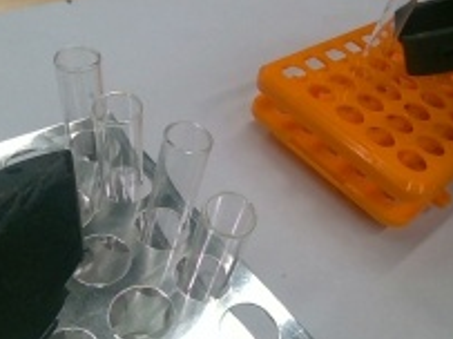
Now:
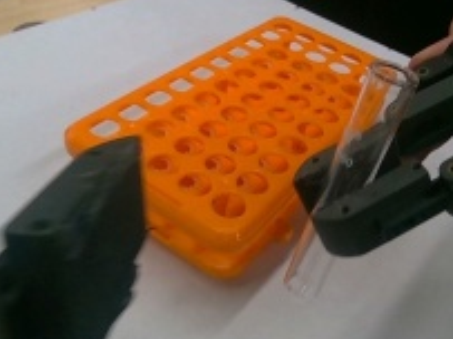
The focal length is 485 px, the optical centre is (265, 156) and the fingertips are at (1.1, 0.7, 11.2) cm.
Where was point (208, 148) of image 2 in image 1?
[387, 107]
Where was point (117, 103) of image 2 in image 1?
[301, 53]
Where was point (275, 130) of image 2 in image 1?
[445, 103]
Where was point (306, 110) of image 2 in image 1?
out of view
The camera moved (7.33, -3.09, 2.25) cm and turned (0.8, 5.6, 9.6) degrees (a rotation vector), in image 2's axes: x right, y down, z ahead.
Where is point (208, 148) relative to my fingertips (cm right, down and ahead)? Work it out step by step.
In image 1: (387, 107)
Lens distortion: small
Corrected for the turn = (387, 107) rotated by (-0.8, -5.6, -9.6) degrees = (329, 99)
Shift in x = 329 - 208 = 121 px
Pixels from centre = 329 - 265 = 64 px
Depth = (focal length × move right - pixels from centre × move ahead) / shift = (485 × 7.33 - 64 × 2.25) / 121 = (3555.05 - 144) / 121 = 3411.05 / 121 = 28.2 cm
Right of the camera = (x - centre x) × depth / focal length = (208 - 265) × 28.2 / 485 = -3.3 cm
Down from the camera = (y - centre y) × depth / focal length = (148 - 156) × 28.2 / 485 = -0.5 cm
From the fingertips = (right, down, depth) - fingertips = (-3.3, -0.5, 28.2) - (1.1, 0.7, 11.2) = (-4.4, -1.2, 17.0) cm
Between the fingers? no
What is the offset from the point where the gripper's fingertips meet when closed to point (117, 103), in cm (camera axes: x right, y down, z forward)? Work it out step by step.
In image 1: (301, 53)
Lens distortion: small
Corrected for the turn = (301, 53) rotated by (-0.8, -5.6, -9.6) degrees = (237, 60)
Shift in x = 237 - 117 = 120 px
Pixels from centre = 237 - 265 = -28 px
Depth = (focal length × move right - pixels from centre × move ahead) / shift = (485 × 7.33 - (-28) × 2.25) / 120 = (3555.05 - (-63)) / 120 = 3618.05 / 120 = 30.2 cm
Right of the camera = (x - centre x) × depth / focal length = (117 - 265) × 30.2 / 485 = -9.2 cm
Down from the camera = (y - centre y) × depth / focal length = (103 - 156) × 30.2 / 485 = -3.3 cm
From the fingertips = (right, down, depth) - fingertips = (-9.2, -3.3, 30.2) - (1.1, 0.7, 11.2) = (-10.3, -4.0, 19.0) cm
Between the fingers? no
